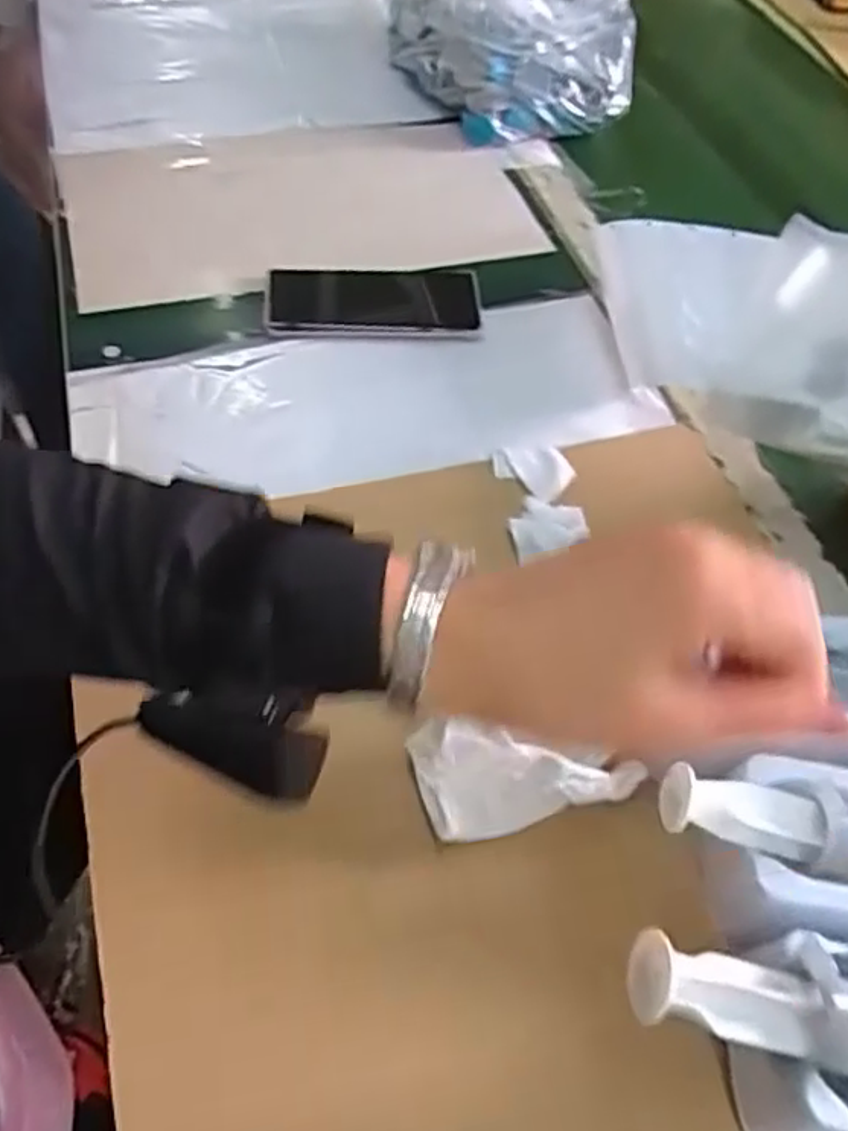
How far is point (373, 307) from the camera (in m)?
0.677
